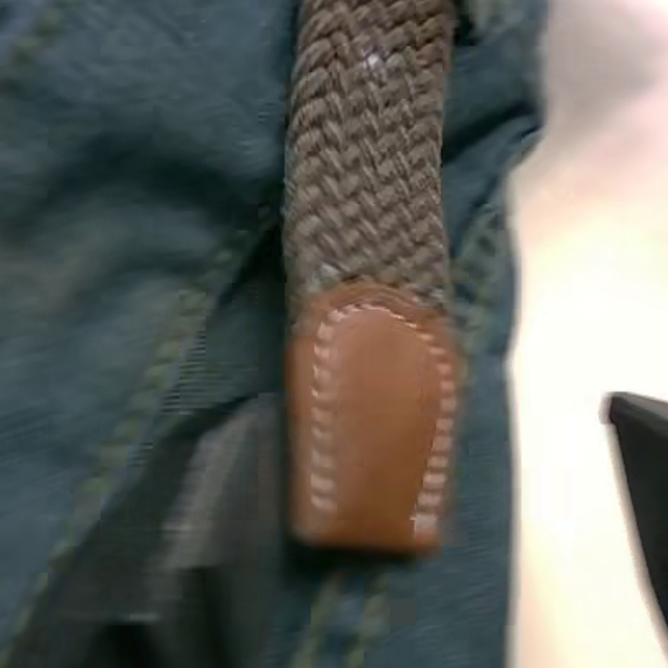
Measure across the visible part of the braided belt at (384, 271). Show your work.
True size ≈ 2.5 cm
Endpoints: (290, 274), (447, 270)
Size in pixels = √((447 − 290)² + (274 − 270)²) = 157 px
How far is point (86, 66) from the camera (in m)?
0.091
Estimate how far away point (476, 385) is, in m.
0.124
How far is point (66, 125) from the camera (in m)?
0.090
